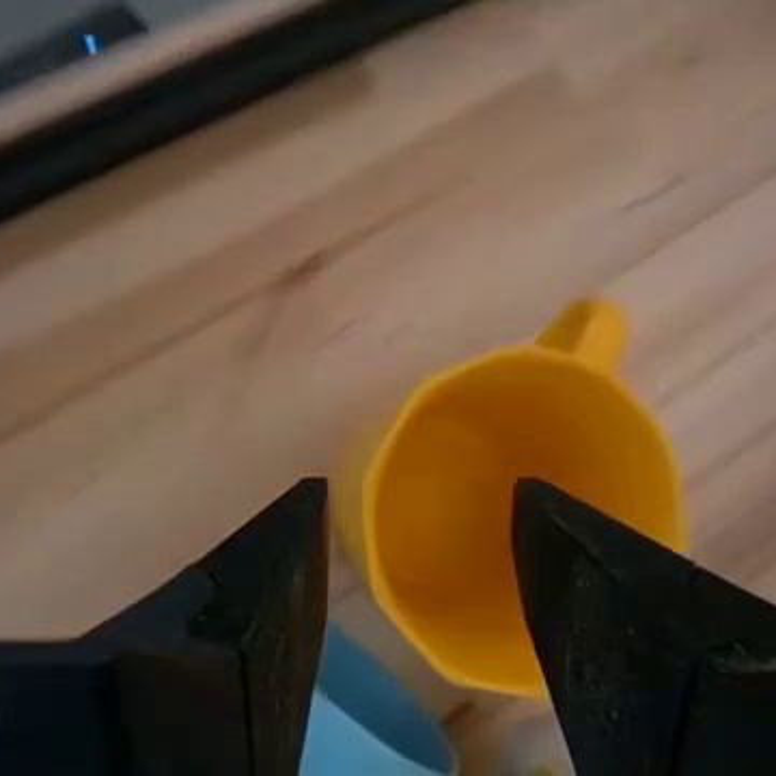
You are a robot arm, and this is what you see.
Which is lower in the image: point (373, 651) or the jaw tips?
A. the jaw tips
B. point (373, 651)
B

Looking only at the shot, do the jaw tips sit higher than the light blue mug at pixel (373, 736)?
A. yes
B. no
A

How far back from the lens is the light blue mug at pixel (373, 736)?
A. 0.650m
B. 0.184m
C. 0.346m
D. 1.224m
B

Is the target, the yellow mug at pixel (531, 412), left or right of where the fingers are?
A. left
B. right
B

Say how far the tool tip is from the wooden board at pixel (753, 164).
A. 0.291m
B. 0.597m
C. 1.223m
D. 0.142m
A

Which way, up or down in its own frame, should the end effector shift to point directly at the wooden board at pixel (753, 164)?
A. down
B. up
B

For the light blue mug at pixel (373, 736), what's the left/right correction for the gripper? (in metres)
left: 0.009m

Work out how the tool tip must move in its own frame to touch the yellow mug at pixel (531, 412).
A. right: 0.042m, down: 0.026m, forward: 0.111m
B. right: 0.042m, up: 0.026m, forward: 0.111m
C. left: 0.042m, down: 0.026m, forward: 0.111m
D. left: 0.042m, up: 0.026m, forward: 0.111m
A

